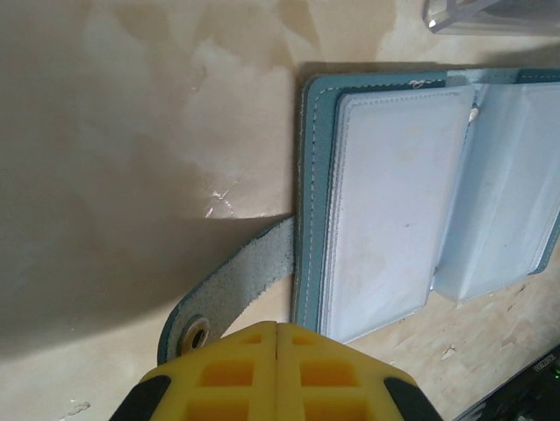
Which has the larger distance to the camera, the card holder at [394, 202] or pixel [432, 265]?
pixel [432, 265]

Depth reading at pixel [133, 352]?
about 0.098 m

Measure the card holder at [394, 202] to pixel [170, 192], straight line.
about 0.075 m

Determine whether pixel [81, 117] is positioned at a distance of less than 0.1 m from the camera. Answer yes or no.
yes

